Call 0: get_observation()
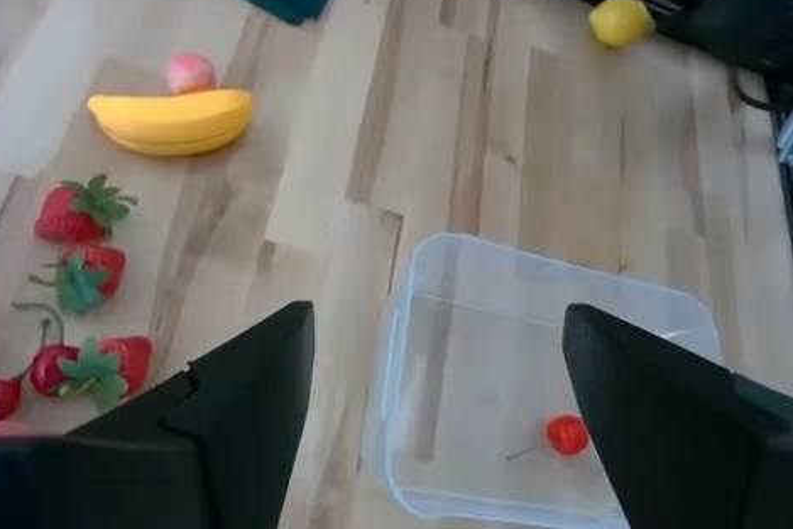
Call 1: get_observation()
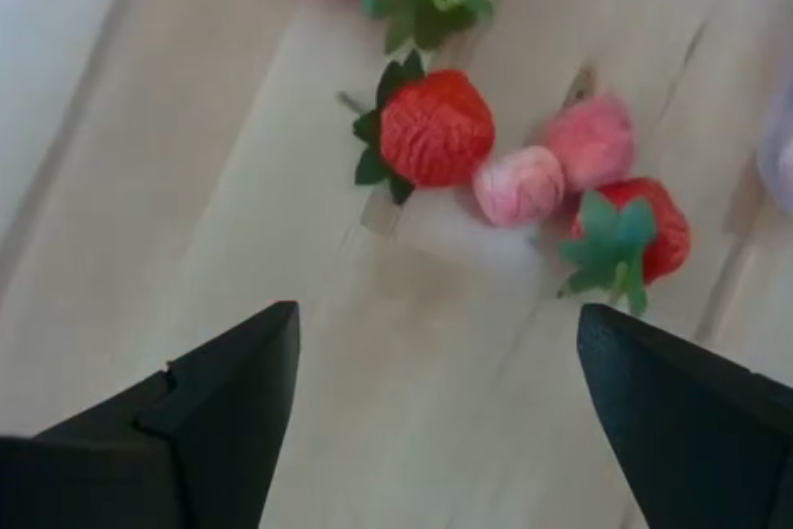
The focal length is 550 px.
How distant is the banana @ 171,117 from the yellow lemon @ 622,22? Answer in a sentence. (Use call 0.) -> The banana @ 171,117 lies at a distance from the yellow lemon @ 622,22 of about 402 millimetres.
